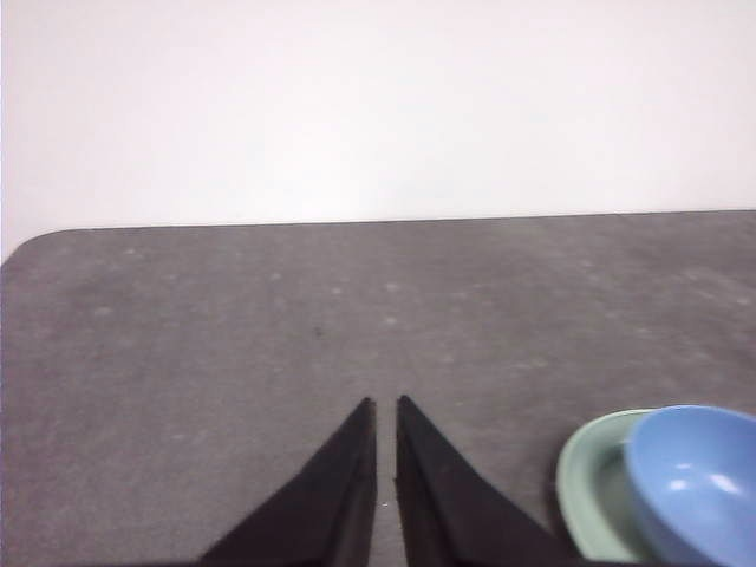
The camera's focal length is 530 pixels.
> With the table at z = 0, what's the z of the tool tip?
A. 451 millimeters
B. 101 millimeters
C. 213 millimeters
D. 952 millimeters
C.
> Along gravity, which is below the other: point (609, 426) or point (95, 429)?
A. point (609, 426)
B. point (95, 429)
B.
